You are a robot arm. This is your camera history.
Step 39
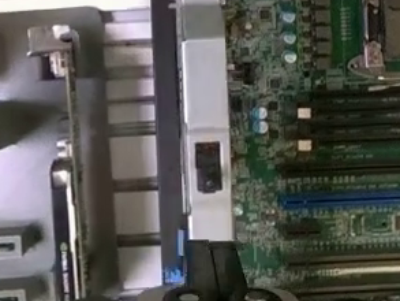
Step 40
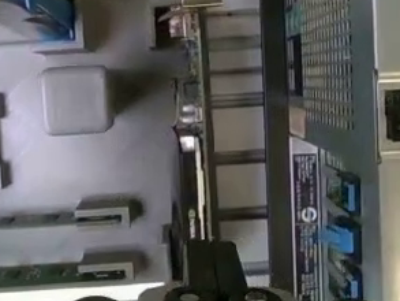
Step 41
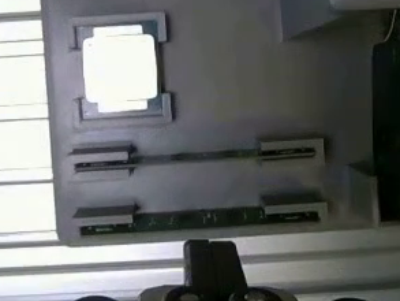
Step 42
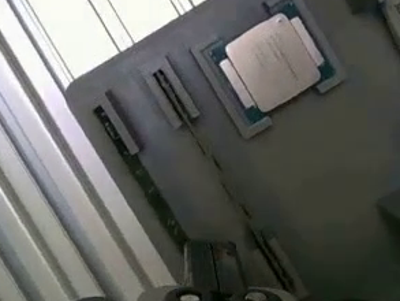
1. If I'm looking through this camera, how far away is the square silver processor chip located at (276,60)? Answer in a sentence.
The camera's distance to the square silver processor chip located at (276,60) comes out to 0.282 m.
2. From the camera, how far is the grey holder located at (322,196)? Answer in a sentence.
The z-distance from the camera to the grey holder located at (322,196) is 0.307 m.
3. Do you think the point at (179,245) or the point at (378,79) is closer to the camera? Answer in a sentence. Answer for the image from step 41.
Between the point at (179,245) and the point at (378,79), the one that comes first in depth is the point at (378,79).
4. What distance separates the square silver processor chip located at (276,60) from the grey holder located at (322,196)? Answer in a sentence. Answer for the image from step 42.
The straight-line distance between the square silver processor chip located at (276,60) and the grey holder located at (322,196) is 0.081 m.
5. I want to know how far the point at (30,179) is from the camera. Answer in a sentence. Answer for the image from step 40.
The point at (30,179) appears at a camera distance of 0.365 m.
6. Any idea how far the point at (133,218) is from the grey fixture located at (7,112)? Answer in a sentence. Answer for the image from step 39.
The real-world distance between the point at (133,218) and the grey fixture located at (7,112) is approximately 0.113 m.
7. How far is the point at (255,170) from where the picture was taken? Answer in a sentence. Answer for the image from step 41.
The camera sees the point at (255,170) at a depth of 0.329 m.
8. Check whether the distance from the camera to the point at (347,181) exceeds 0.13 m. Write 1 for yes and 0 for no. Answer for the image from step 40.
1
